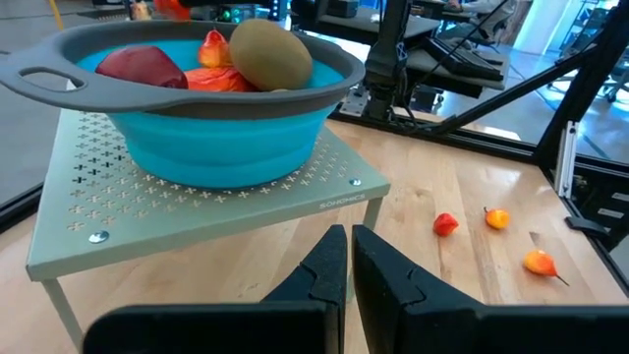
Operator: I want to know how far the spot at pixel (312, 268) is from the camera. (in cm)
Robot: 7.3
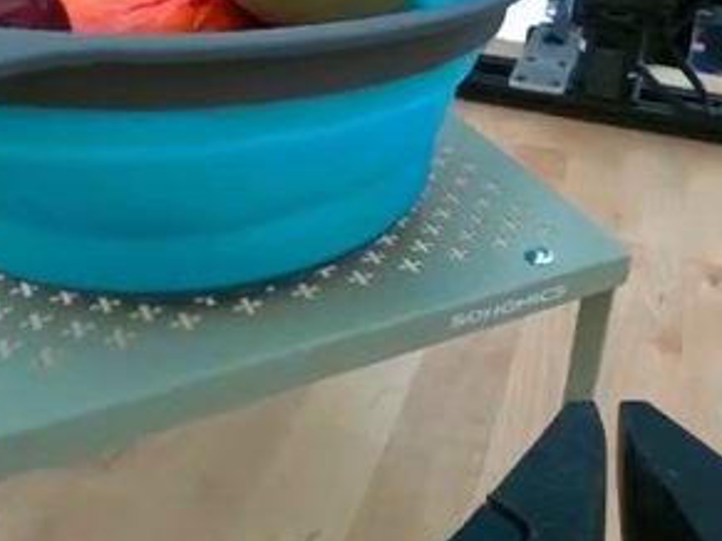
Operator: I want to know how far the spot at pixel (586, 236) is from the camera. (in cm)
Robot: 25.2
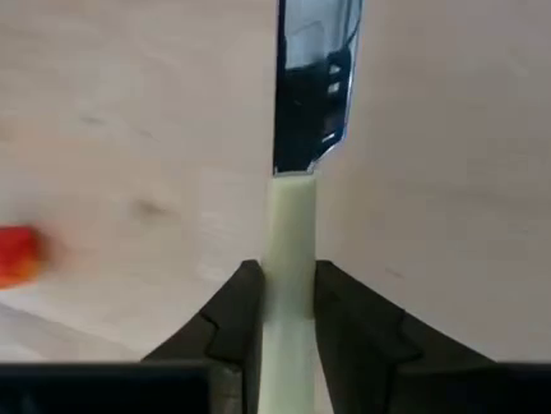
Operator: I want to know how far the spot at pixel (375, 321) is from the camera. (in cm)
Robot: 7.2
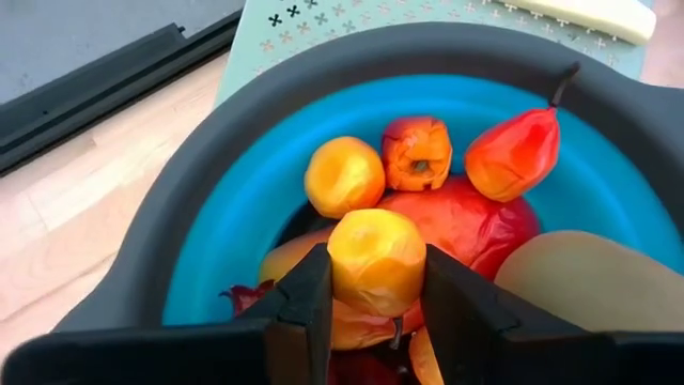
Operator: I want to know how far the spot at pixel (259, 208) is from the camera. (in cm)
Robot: 12.7
